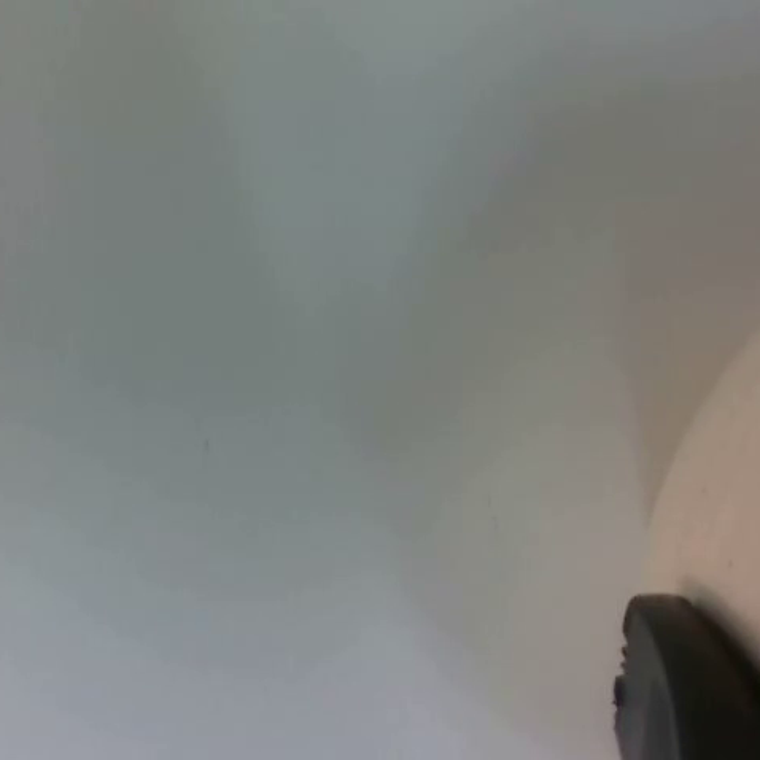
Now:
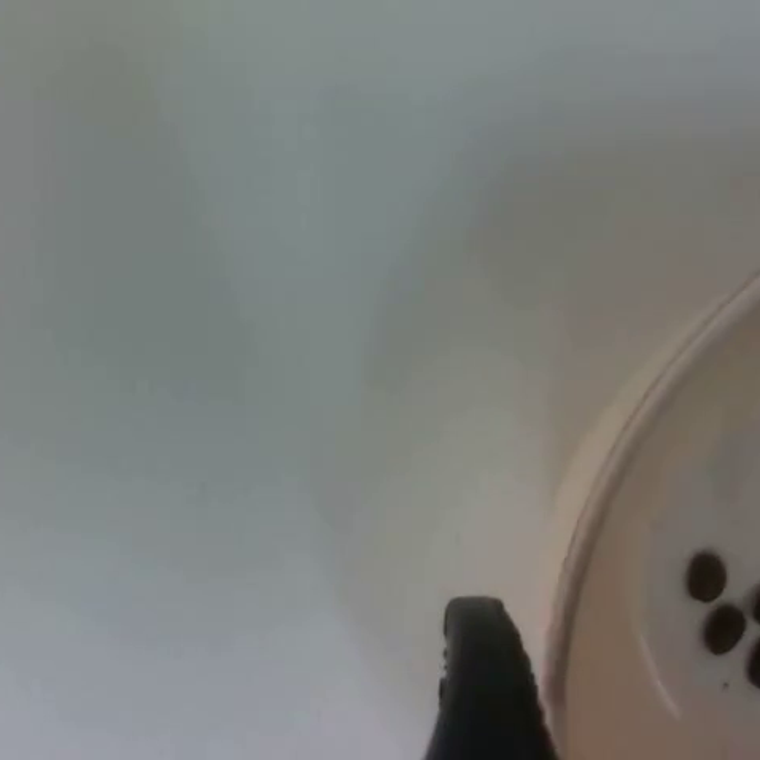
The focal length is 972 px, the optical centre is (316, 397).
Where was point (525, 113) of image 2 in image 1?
[568, 33]
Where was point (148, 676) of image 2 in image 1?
[148, 661]
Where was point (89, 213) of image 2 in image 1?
[77, 150]
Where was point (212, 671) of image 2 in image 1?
[218, 655]
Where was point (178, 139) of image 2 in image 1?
[176, 64]
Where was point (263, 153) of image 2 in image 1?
[271, 80]
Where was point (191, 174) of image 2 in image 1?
[191, 104]
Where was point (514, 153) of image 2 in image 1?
[555, 79]
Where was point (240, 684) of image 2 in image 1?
[249, 669]
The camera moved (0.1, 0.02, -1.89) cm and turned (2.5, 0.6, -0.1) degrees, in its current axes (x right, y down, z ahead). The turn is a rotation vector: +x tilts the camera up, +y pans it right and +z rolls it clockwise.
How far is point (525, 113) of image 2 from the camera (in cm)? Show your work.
Same point in image 1: (568, 33)
Lens distortion: small
Without the rotation = (568, 33) rotated by (-2.5, -0.6, 0.1) degrees = (554, 82)
Parallax in y = 82 − 113 = -31 px
Pixels from centre = 82 − 397 = -315 px
Depth = (focal length × move down − pixels from centre × move ahead) ÷ parallax = (972 × 0.02 − (-315) × (-1.89)) ÷ (-31) = (19.44 − 595.35) ÷ (-31) = -575.91 ÷ (-31) = 18.6 cm
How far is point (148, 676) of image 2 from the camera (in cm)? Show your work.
Same point in image 1: (148, 661)
Lens distortion: small
Without the rotation = (148, 661) rotated by (-2.5, -0.6, 0.1) degrees = (135, 707)
Parallax in y = 707 − 676 = 31 px
Pixels from centre = 707 − 397 = 310 px
Depth = (focal length × move down − pixels from centre × move ahead) ÷ parallax = (972 × 0.02 − 310 × (-1.89)) ÷ 31 = (19.44 − (-585.9)) ÷ 31 = 605.34 ÷ 31 = 19.5 cm
